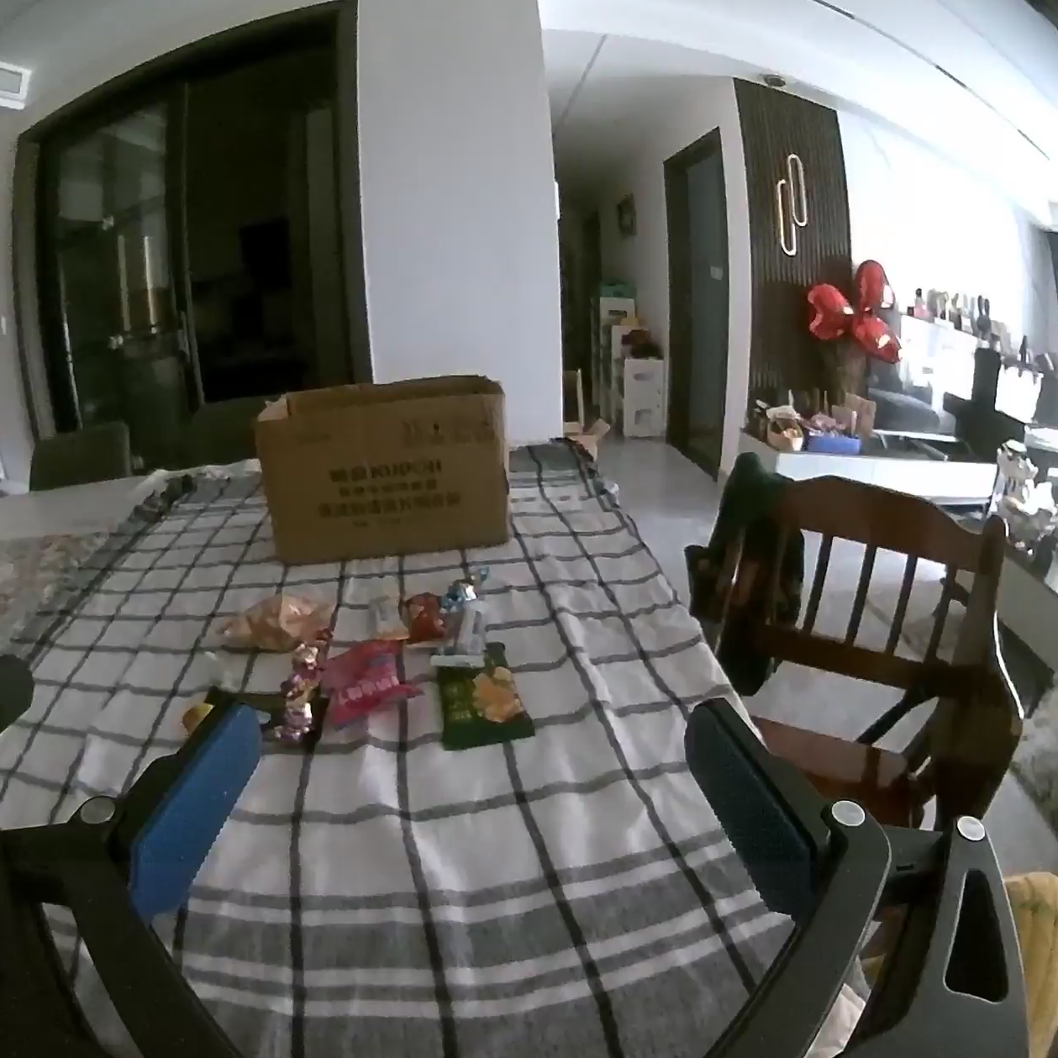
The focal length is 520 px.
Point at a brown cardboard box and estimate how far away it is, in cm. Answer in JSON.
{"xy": [370, 470], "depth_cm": 45.8}
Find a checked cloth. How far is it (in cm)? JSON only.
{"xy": [392, 894], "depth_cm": 19.3}
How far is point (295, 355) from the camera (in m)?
1.69
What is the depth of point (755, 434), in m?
2.18
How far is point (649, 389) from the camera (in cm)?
344.8
